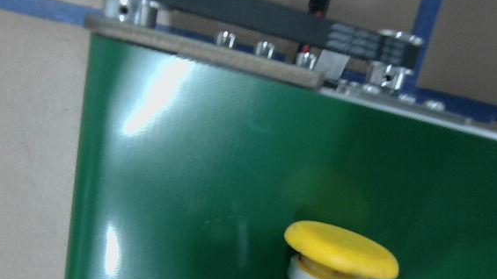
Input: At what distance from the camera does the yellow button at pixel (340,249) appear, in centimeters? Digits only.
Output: 13.6
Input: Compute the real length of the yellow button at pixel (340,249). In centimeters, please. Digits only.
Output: 4.1
